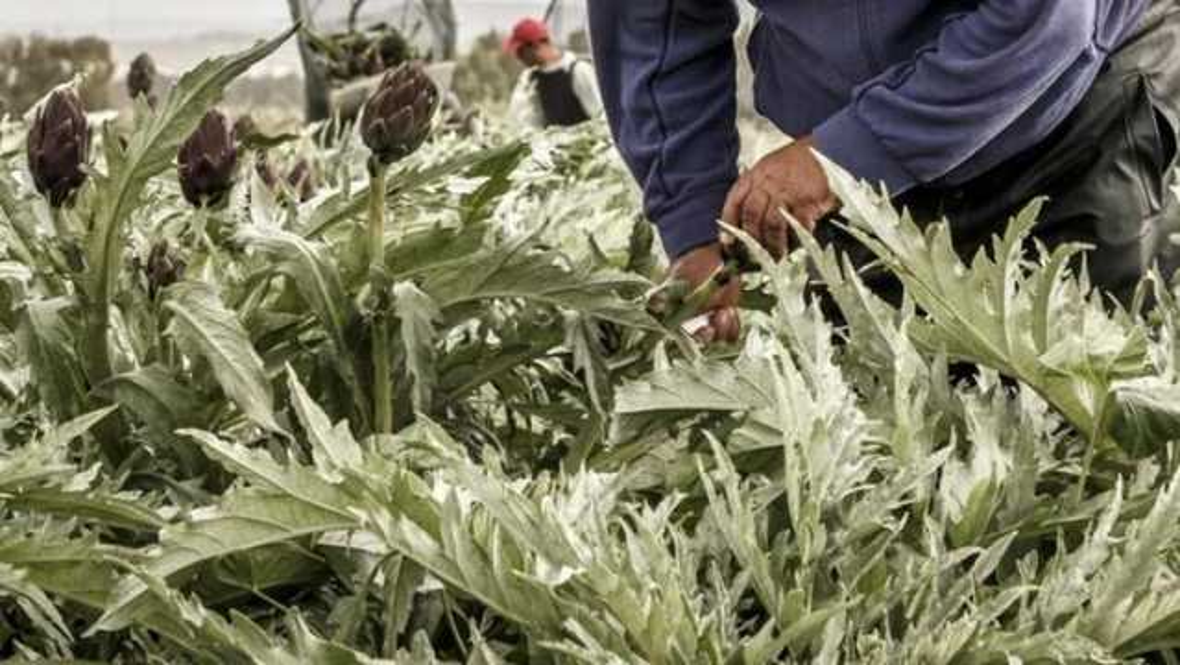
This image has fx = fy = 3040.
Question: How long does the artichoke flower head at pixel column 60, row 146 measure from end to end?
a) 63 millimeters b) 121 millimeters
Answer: b) 121 millimeters

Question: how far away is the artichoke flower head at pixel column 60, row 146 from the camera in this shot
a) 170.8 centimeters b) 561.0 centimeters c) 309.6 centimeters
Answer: c) 309.6 centimeters

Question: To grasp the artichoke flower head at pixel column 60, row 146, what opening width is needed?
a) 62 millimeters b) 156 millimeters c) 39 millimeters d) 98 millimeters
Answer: a) 62 millimeters

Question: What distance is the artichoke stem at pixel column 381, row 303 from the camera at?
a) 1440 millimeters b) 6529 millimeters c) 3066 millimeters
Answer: c) 3066 millimeters

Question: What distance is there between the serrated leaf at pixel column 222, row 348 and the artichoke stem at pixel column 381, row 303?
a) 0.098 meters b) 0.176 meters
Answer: b) 0.176 meters

